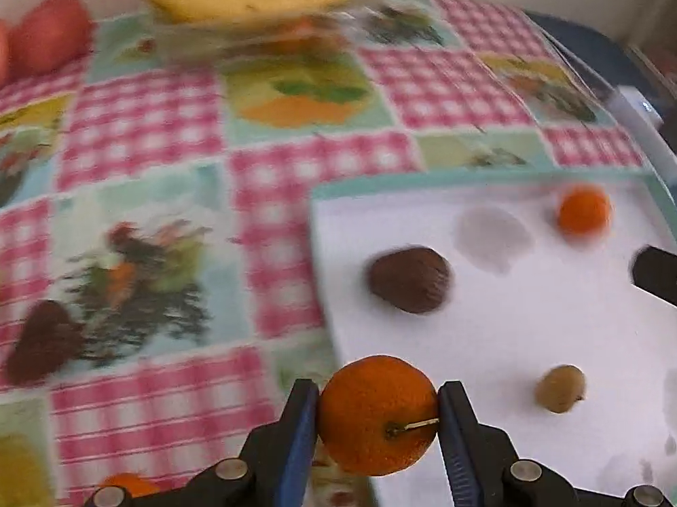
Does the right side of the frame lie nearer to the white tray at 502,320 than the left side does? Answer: Yes.
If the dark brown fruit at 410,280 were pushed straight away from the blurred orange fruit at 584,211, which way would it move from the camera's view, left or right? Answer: Left.
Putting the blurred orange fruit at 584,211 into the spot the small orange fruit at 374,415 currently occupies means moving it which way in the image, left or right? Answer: Left.
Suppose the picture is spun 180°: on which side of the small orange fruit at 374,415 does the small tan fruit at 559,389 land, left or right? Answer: Left.
